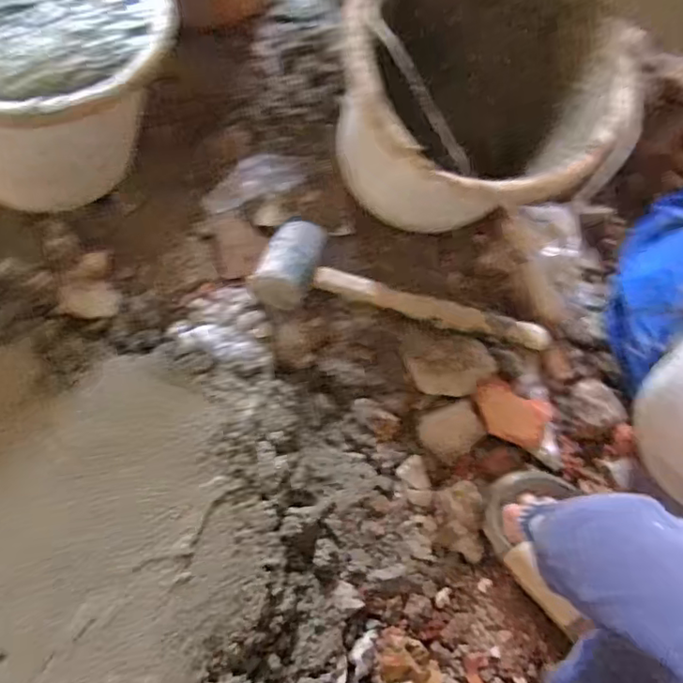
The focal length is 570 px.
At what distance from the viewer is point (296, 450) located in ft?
1.86

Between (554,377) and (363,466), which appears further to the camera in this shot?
(554,377)

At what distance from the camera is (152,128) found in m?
0.64

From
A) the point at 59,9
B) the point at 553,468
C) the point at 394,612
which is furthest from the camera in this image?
the point at 553,468

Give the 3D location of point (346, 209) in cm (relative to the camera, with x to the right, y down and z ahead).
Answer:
(0.4, -15.0, 66.7)

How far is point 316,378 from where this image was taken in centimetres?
60.9

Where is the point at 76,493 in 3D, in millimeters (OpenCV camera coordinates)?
(-253, 146, 513)

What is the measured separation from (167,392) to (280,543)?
0.604 ft

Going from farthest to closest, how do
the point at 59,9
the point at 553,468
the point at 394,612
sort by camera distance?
the point at 553,468 → the point at 394,612 → the point at 59,9

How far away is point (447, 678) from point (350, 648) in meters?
0.10

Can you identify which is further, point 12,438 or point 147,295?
point 147,295

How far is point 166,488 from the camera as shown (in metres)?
0.53

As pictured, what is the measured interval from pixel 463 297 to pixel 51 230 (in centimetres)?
47.4

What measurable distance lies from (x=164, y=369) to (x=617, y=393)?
1.638 ft

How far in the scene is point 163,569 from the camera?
19.76 inches

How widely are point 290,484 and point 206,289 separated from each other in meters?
0.24

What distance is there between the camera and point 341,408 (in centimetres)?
63.1

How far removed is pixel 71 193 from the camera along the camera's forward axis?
1.905 feet

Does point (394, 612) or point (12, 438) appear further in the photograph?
point (394, 612)

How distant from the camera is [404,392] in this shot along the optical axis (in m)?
0.63

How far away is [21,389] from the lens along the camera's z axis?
0.53 m

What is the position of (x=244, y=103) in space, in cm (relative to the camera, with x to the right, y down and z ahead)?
(-11.6, -27.8, 67.7)

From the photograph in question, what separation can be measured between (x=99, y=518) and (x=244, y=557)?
142mm
